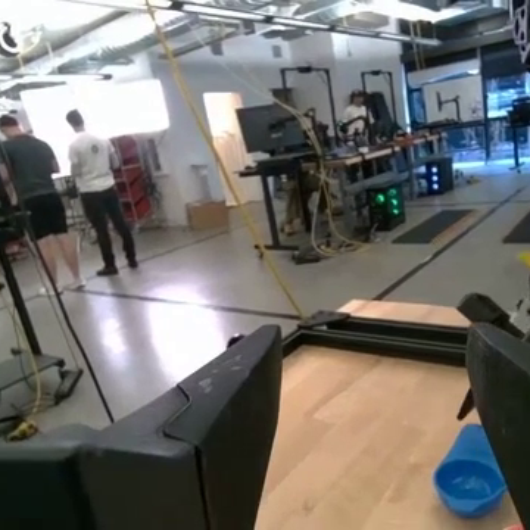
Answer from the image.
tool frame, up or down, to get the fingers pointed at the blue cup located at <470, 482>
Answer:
down
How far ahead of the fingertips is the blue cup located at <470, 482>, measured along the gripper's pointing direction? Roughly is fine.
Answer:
21 cm
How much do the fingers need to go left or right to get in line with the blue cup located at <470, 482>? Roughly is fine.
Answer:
right: 10 cm
